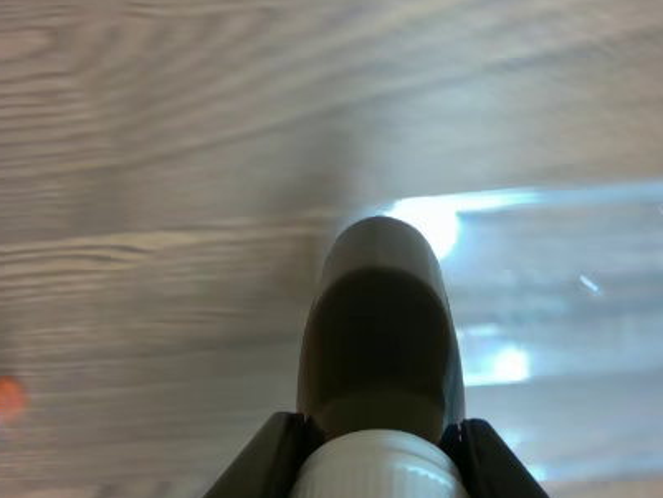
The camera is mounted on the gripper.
In camera coordinates, the white ribbed cap at (379, 495) has a depth of 6.8cm.
The estimated depth of the spot at pixel (113, 52) from the camera is 32.4cm.
Between the spot at pixel (429, 108) and the spot at pixel (306, 406), the more distant from the lens is the spot at pixel (429, 108).
The spot at pixel (586, 320) appears at a camera distance of 32.9cm.
In this image, the depth of the spot at pixel (629, 131) is roughly 31.4cm.
The camera is separated from the spot at pixel (200, 358) by 34.3cm.
